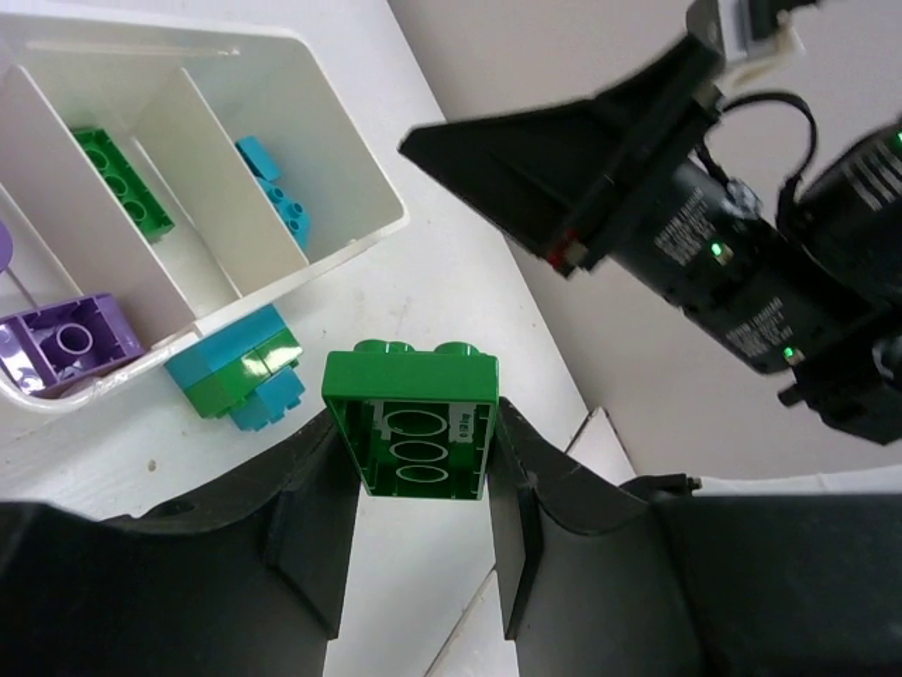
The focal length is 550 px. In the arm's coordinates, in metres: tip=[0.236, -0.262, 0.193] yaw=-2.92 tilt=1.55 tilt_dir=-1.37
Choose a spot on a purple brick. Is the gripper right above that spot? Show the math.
Purple brick: pixel (61, 344)
Where the gripper would land: (120, 547)
Offset right in the image ≈ -0.063 m
Offset up in the image ≈ 0.061 m
Image right, in the arm's axes = (cos(yaw), sin(yaw)) = (cos(-2.92), sin(-2.92)) = (-0.976, -0.220)
Image up, in the arm's axes = (-sin(yaw), cos(yaw)) = (0.220, -0.976)
Move = offset right × image right + offset up × image up = -0.063 × (-0.976, -0.220) + 0.061 × (0.220, -0.976) = (0.075, -0.046) m
Target = tip + move = (0.236, -0.262) + (0.075, -0.046) = (0.311, -0.308) m
Length of the move = √(0.075² + (-0.046)²) = 0.088 m
Lined up (within 0.02 m)? 0.088 ≥ 0.02, so no
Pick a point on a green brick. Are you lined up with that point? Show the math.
Green brick: pixel (95, 141)
Where the gripper would land: (120, 547)
Offset right in the image ≈ -0.092 m
Offset up in the image ≈ 0.191 m
Image right, in the arm's axes = (cos(yaw), sin(yaw)) = (cos(-2.92), sin(-2.92)) = (-0.976, -0.220)
Image up, in the arm's axes = (-sin(yaw), cos(yaw)) = (0.220, -0.976)
Move = offset right × image right + offset up × image up = -0.092 × (-0.976, -0.220) + 0.191 × (0.220, -0.976) = (0.132, -0.166) m
Target = tip + move = (0.236, -0.262) + (0.132, -0.166) = (0.368, -0.428) m
Length of the move = √(0.132² + (-0.166)²) = 0.212 m
Lined up (within 0.02 m)? 0.212 ≥ 0.02, so no
